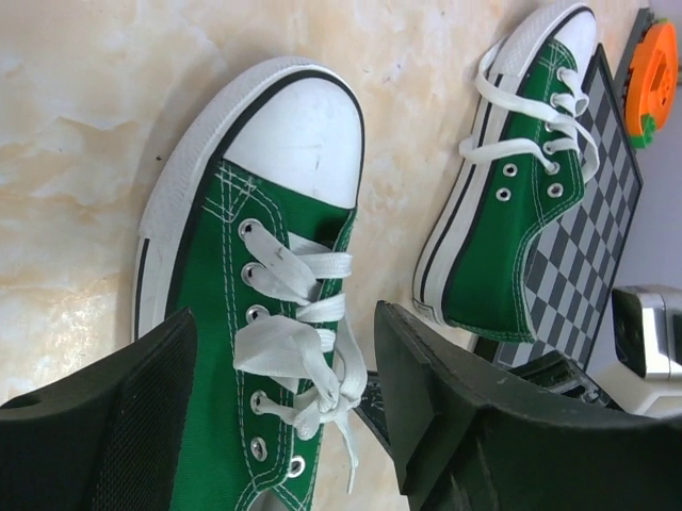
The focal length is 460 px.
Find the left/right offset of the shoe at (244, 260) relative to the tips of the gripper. left 0.018m
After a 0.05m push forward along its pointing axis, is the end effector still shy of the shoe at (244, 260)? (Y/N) N
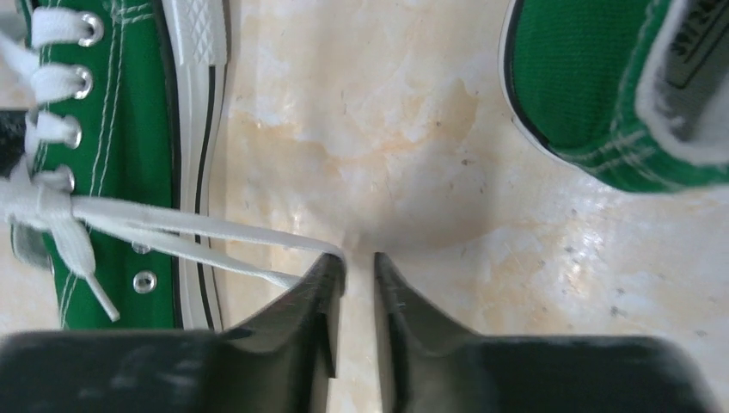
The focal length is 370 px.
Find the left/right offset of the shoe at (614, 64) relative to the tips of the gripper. right 0.044m
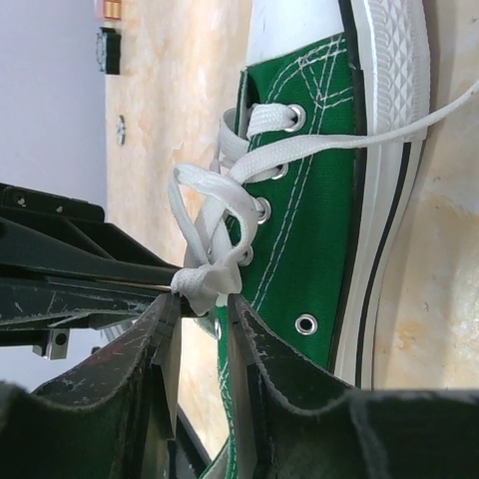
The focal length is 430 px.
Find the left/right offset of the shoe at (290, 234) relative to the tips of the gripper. right 0.032m
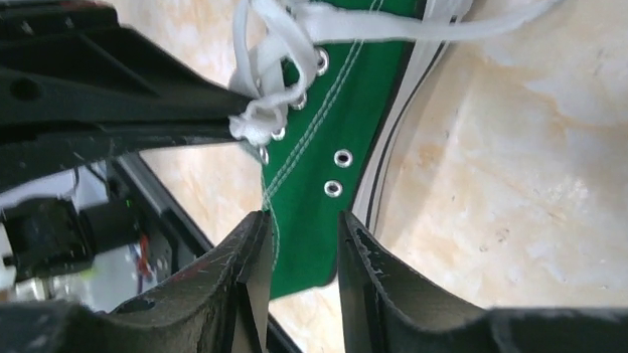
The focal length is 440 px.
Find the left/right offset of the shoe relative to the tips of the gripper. right 0.023m
